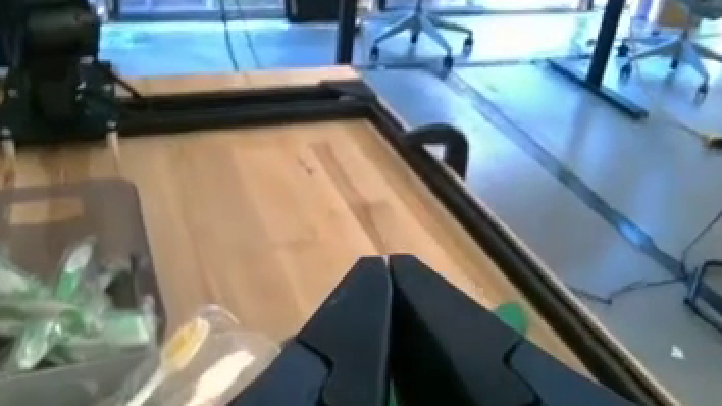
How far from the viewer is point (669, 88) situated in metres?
3.730

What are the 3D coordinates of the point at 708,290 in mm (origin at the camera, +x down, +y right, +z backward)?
(265, 1059, -2073)

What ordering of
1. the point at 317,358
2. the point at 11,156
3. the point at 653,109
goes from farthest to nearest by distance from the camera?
the point at 653,109
the point at 11,156
the point at 317,358

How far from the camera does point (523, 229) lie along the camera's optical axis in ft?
7.647

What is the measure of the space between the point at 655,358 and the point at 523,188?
3.019ft

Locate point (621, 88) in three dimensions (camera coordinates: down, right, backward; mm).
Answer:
(-633, 1430, -3668)

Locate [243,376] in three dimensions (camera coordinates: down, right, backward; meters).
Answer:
(0.090, -0.062, -0.349)

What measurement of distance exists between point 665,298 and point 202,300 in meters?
1.870

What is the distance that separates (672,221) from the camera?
2.479 meters

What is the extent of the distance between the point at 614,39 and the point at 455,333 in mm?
3947

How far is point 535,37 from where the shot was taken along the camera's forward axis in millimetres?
4224

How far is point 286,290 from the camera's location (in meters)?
0.542

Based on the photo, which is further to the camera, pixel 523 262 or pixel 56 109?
pixel 56 109

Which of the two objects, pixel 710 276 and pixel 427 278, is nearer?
pixel 427 278

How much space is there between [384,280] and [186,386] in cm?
27.5

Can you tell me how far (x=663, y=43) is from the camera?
4006 mm

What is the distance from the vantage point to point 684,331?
6.341 ft

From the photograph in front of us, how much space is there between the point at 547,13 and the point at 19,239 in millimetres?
4483

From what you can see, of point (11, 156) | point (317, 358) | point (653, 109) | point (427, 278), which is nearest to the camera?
point (317, 358)

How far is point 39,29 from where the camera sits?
636 mm

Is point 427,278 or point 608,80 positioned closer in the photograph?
point 427,278

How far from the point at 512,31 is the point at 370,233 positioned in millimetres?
3915

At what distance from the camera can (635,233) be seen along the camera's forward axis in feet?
7.779
